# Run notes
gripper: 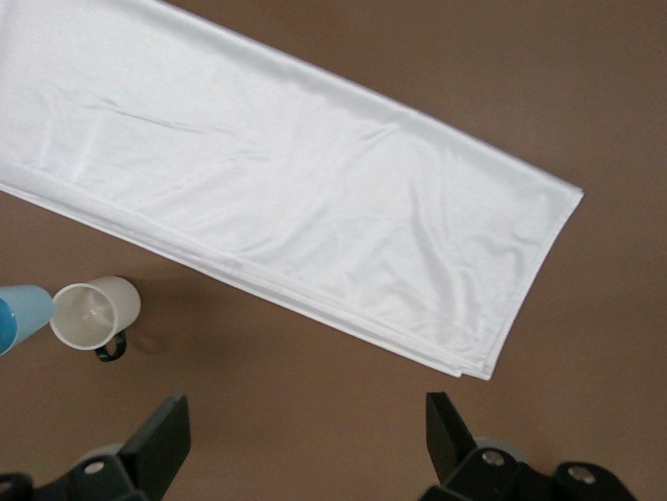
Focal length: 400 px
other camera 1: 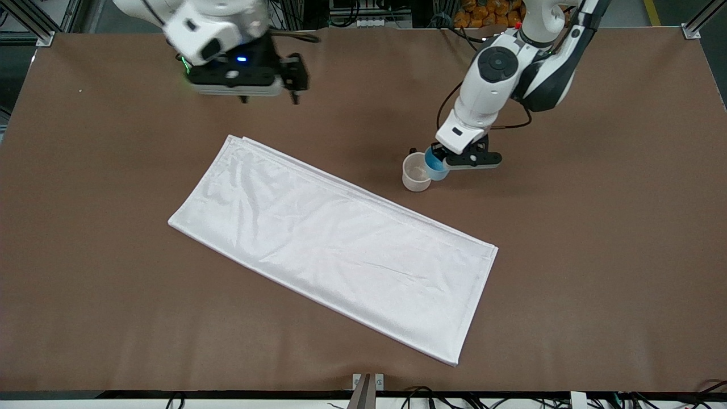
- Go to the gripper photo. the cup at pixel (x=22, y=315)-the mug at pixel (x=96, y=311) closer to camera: The cup
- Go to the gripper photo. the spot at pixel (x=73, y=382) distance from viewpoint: 65.6 cm
